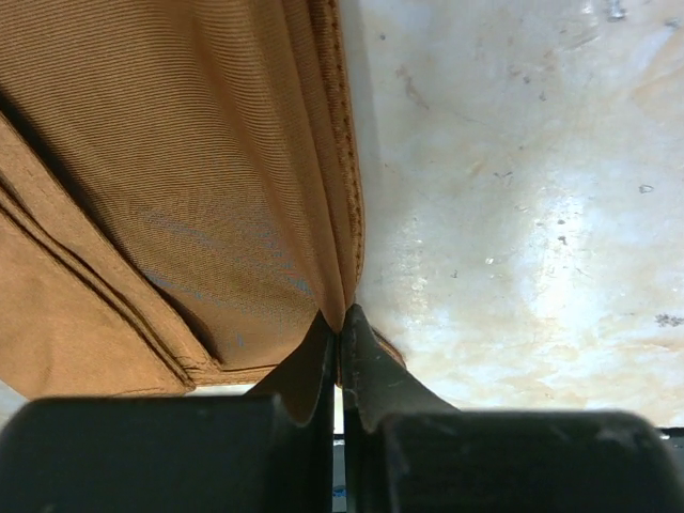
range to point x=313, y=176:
4.2 inches
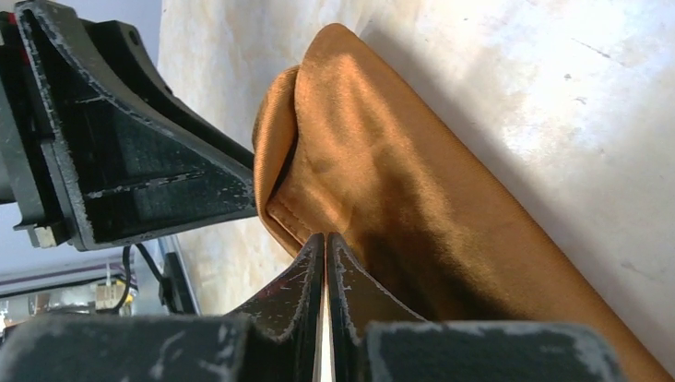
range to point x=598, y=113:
3.4 inches
